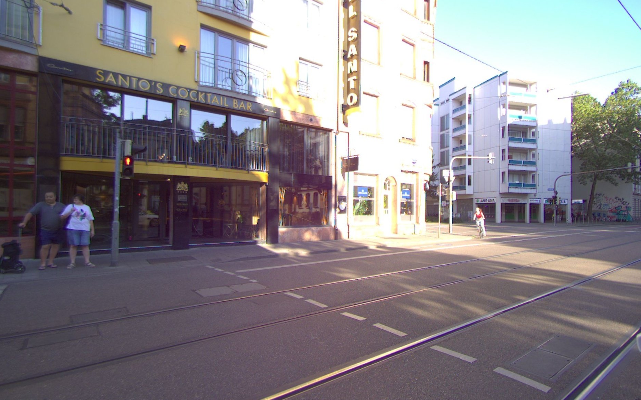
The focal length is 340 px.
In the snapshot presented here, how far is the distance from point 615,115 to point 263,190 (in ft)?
182

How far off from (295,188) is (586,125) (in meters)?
61.2

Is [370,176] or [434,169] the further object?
[434,169]

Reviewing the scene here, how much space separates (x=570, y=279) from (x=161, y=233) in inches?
514

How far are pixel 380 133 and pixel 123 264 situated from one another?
42.8 ft

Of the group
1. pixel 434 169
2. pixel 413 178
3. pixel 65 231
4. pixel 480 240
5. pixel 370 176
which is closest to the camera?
pixel 65 231

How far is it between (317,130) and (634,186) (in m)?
65.8

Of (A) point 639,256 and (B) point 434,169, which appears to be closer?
(A) point 639,256

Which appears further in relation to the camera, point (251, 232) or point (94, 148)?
point (251, 232)

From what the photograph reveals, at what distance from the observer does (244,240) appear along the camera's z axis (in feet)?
42.7

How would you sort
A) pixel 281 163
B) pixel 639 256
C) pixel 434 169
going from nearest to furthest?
pixel 639 256 → pixel 281 163 → pixel 434 169

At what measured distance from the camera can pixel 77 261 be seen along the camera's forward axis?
881 cm

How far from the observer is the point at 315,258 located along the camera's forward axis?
9.84 m

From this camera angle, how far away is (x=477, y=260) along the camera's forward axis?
9.53m

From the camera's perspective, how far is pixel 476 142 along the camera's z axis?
46507 millimetres

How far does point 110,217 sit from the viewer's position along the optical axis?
28.8 feet

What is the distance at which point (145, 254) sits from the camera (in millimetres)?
10209

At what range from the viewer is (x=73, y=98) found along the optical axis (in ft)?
33.4

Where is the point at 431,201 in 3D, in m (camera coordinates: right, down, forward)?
(18.92, 0.29, 57.31)

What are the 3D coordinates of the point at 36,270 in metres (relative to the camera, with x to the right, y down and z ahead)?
(-6.56, 1.57, 7.92)

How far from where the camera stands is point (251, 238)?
13232 mm

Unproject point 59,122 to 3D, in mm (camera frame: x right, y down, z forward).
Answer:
(-7495, -2150, 9828)

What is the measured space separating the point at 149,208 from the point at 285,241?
8.59m
